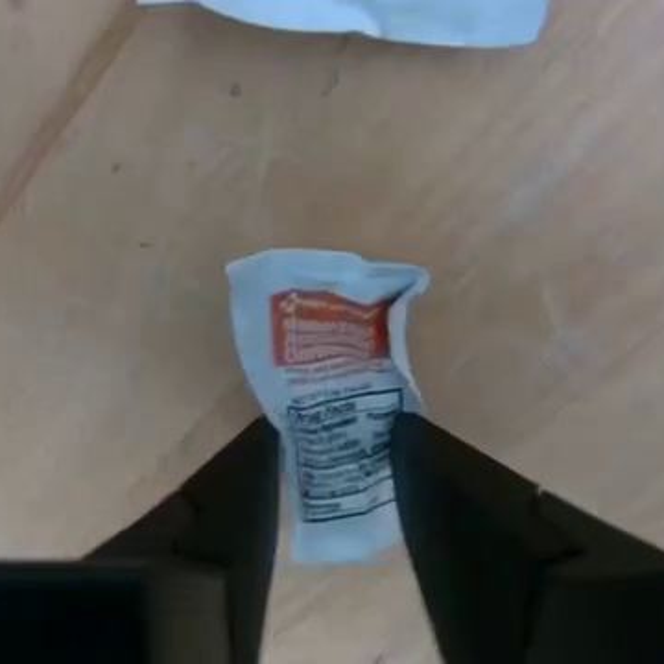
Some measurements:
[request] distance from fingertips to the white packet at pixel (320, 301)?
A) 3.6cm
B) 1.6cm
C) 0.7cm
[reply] A) 3.6cm
